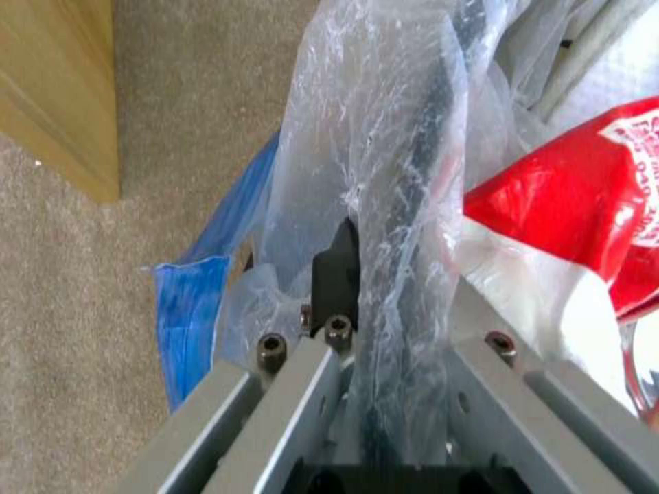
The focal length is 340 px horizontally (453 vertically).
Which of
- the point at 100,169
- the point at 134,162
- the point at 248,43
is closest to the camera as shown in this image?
the point at 100,169

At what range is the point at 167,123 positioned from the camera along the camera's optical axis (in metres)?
0.392

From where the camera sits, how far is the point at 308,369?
0.084 metres

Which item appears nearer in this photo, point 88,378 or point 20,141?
point 20,141

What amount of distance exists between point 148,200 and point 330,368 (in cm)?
35.7

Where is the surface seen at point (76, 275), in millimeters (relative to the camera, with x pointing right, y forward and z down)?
(-268, 353, 21)

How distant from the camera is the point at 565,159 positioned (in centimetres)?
13.2

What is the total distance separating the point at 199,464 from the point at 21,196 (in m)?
0.425

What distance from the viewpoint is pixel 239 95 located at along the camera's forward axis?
1.344 feet

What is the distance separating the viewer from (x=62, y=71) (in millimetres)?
275

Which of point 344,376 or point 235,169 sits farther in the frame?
point 235,169

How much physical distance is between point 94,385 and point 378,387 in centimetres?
36.2

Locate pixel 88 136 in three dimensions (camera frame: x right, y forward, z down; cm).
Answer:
(-22.8, 31.5, -8.1)

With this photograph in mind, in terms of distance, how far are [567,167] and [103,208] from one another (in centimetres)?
41.7

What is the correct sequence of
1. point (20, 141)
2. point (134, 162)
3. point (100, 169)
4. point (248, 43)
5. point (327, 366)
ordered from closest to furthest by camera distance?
point (327, 366), point (20, 141), point (100, 169), point (134, 162), point (248, 43)

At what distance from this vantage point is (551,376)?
0.264 ft

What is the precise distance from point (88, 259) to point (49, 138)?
13.2 cm

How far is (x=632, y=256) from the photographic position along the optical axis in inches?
4.94

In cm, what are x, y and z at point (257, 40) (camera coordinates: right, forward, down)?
(-9.0, 42.4, -20.0)

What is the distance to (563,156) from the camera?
0.435 feet

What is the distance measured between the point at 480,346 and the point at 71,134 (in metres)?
0.340

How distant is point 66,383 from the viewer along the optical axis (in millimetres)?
337

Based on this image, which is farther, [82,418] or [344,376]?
[82,418]
